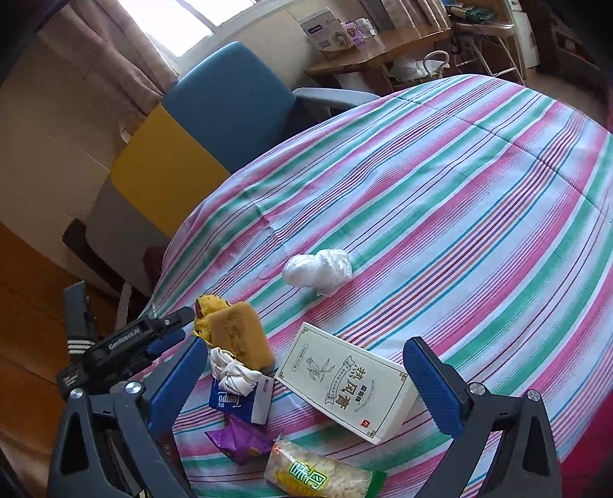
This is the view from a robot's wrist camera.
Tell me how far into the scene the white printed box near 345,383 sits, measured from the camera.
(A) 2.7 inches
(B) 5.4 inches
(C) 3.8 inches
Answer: (B) 5.4 inches
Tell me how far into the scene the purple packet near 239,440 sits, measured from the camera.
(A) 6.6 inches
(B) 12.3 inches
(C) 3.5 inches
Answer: (A) 6.6 inches
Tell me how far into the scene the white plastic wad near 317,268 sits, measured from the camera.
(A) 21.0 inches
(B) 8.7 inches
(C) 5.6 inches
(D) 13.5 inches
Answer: (B) 8.7 inches
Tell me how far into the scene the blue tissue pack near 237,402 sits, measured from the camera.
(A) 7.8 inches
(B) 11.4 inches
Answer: (A) 7.8 inches
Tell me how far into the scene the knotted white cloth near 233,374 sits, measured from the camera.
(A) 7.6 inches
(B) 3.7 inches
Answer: (A) 7.6 inches
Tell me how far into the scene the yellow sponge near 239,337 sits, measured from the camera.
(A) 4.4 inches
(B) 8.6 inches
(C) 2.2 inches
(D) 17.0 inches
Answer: (B) 8.6 inches
